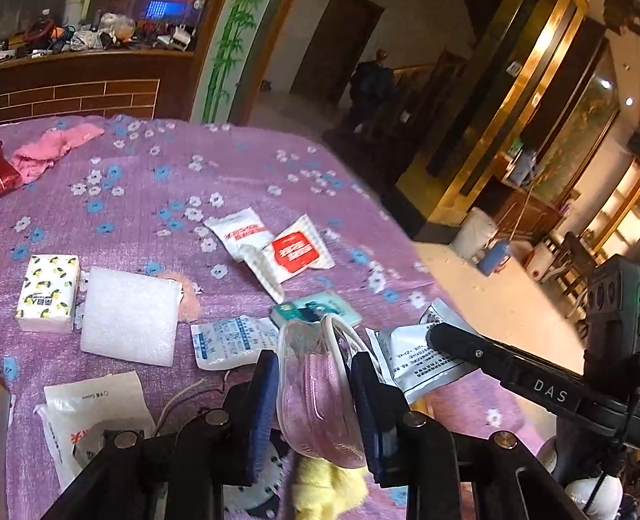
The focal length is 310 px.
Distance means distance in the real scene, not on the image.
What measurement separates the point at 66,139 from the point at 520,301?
3.10 meters

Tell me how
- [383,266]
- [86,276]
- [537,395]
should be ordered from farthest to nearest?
[383,266], [86,276], [537,395]

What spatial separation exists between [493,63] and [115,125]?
7.068ft

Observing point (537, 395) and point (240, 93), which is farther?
point (240, 93)

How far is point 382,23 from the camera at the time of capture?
12.015 ft

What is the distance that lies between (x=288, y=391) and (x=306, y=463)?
10.8cm

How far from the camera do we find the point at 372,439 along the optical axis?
2.88 inches

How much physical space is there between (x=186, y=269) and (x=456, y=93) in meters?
2.22

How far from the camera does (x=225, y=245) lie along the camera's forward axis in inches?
13.42

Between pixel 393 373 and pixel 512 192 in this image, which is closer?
pixel 393 373

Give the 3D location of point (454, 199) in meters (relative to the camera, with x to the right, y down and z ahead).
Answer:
(0.990, -0.456, 2.091)

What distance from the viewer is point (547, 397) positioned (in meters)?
0.11

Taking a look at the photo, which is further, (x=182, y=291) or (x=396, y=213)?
(x=396, y=213)

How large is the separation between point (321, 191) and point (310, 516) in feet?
1.59

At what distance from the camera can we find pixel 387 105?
9.649 ft

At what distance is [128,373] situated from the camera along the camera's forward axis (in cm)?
18.7

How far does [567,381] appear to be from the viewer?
107 mm

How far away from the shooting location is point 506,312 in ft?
6.92

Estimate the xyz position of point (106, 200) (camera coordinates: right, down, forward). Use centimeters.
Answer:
(-27.1, -8.1, 31.9)

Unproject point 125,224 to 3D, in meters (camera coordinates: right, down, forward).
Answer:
(-0.226, -0.045, 0.306)

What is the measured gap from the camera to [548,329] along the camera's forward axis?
2.29 metres

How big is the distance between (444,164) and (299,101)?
2.99 metres

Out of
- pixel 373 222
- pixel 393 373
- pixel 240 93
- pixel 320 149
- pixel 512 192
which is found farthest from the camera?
pixel 512 192
